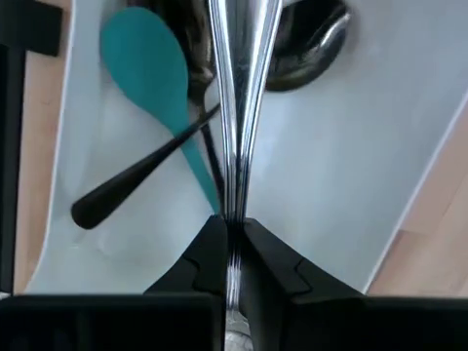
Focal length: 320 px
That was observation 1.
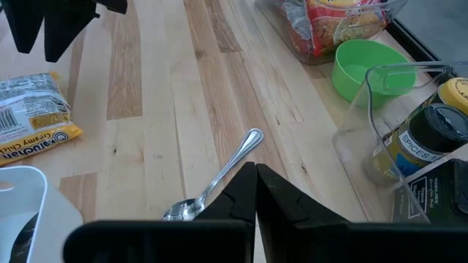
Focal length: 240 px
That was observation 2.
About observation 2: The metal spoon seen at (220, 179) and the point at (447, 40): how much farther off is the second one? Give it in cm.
196.7 centimetres
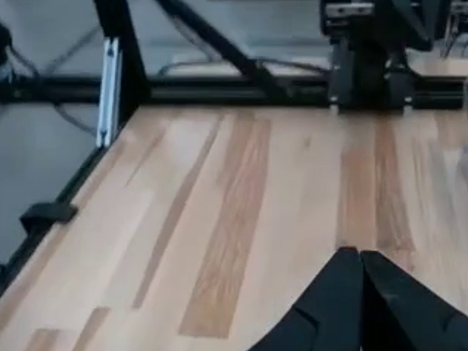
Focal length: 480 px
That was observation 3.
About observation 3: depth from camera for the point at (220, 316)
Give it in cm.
44.5 centimetres
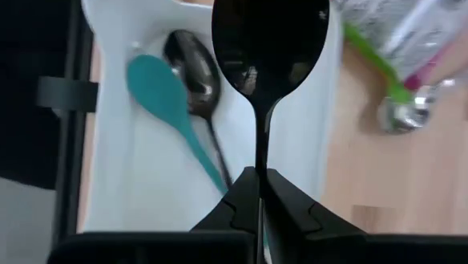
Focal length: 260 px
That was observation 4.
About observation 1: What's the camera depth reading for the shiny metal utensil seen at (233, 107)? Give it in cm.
8.9 centimetres
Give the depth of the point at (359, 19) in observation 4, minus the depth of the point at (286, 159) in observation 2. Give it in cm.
-11.7 centimetres
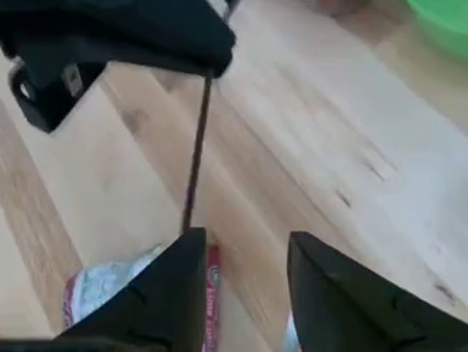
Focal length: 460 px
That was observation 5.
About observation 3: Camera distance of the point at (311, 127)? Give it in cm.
68.4 centimetres
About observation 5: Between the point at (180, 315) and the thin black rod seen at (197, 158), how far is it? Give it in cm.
27.5 centimetres
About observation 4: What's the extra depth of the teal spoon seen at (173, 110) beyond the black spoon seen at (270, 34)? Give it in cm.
11.7 centimetres
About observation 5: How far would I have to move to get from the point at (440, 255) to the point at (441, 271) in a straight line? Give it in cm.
0.9 centimetres
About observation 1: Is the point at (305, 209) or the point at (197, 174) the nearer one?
the point at (197, 174)
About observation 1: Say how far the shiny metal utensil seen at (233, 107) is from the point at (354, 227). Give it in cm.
16.3 centimetres
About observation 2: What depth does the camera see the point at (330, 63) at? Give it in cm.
41.6 centimetres
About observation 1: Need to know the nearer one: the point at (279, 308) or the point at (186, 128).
the point at (279, 308)
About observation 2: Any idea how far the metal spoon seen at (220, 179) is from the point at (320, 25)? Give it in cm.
28.4 centimetres
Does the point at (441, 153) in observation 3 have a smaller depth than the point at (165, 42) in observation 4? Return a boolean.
false
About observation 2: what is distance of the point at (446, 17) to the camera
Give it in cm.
250.0 centimetres
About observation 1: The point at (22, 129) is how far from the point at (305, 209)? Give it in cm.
17.9 centimetres
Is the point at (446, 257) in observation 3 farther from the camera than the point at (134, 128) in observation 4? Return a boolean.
true
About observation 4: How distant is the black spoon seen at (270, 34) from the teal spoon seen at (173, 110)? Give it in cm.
13.2 centimetres
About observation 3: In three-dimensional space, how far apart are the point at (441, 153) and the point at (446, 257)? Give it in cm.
18.7 centimetres
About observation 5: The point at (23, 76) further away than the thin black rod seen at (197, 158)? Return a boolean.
false
